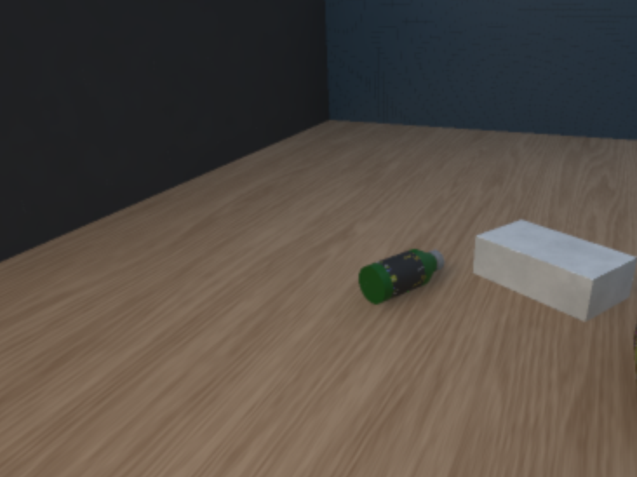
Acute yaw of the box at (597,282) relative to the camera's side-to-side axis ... 56 deg
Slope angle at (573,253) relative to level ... 0 deg
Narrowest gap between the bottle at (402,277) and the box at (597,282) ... 51 mm
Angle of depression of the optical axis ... 22 deg
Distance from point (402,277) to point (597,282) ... 245 mm
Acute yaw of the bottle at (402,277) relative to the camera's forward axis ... 55 deg
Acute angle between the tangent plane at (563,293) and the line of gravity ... 0 deg
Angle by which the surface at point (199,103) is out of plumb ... 0 deg
